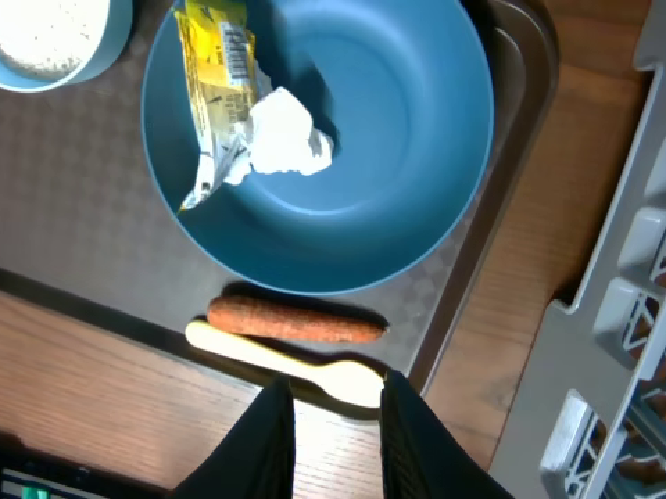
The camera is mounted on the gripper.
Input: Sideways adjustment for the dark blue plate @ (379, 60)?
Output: The lateral offset of the dark blue plate @ (379, 60) from the gripper fingertips is 3.1cm right.
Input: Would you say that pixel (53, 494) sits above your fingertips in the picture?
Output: No.
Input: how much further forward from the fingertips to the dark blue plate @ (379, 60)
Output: To be level with the dark blue plate @ (379, 60), the gripper must still advance 23.5cm.
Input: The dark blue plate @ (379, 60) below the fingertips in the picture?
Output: No.
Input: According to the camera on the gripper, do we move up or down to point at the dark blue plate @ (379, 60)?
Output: For the jaws to point directly at the dark blue plate @ (379, 60), the camera frame direction is up.
